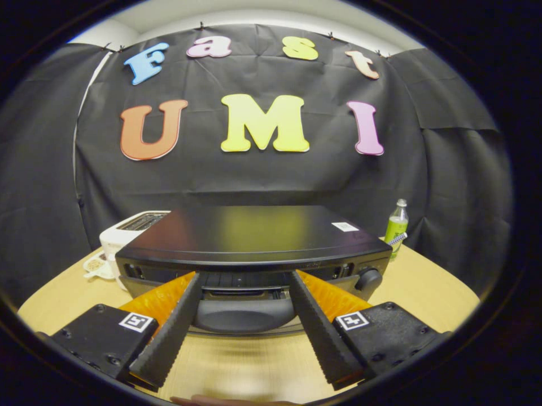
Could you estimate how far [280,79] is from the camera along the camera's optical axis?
0.63m

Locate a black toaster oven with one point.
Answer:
[252, 231]

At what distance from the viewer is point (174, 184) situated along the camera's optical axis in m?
0.63

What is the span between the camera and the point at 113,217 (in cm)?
56.4

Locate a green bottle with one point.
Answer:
(396, 224)

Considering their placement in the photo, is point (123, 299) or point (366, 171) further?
point (366, 171)

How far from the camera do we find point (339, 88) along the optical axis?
657mm

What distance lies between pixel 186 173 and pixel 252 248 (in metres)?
0.56

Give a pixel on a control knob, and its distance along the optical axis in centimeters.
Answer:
(369, 278), 17.7 centimeters

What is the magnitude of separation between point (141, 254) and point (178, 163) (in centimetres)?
57.0

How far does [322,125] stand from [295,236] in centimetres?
66.2

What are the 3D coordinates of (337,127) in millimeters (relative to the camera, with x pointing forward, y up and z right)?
(692, 372, 300)

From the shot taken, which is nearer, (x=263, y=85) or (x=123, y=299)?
(x=123, y=299)

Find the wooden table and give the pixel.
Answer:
(422,293)

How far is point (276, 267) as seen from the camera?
0.546ft

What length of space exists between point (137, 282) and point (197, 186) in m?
0.58

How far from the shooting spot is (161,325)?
60 mm

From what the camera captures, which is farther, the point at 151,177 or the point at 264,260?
the point at 151,177

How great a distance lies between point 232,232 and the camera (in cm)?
24.0

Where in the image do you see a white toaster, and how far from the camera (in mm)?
[128, 230], 265 mm

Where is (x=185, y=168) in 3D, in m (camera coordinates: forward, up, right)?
(0.631, 0.153, -0.324)

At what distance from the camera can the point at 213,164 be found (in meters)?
0.66
